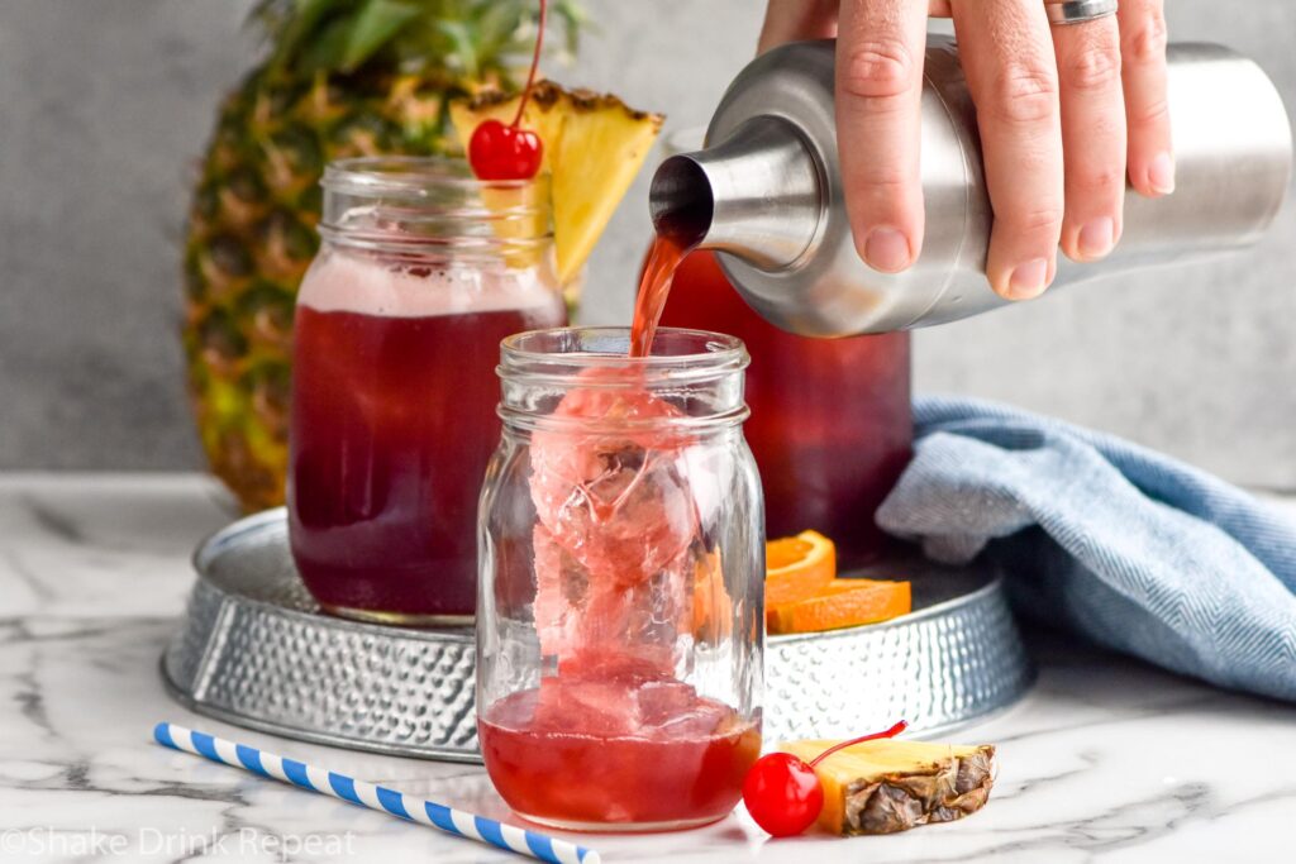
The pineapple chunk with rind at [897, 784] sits 72.8 cm from the camera.
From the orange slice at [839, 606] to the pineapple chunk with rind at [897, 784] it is 9.2 cm.
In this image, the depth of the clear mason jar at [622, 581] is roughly 71.9 cm.
